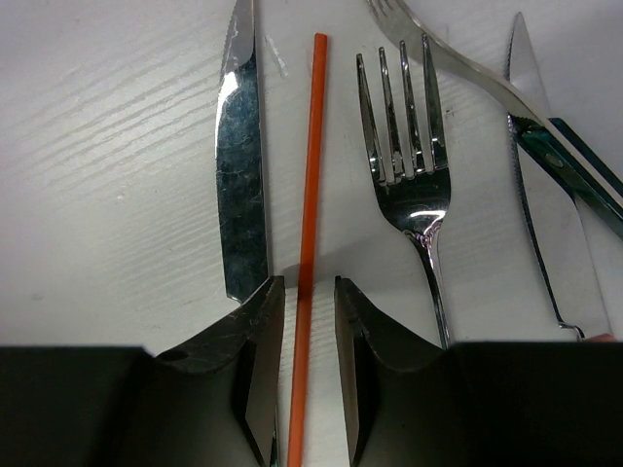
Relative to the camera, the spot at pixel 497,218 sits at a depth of 5 inches.
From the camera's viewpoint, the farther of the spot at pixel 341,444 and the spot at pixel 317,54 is the spot at pixel 341,444.
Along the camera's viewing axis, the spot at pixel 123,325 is 7 inches out.
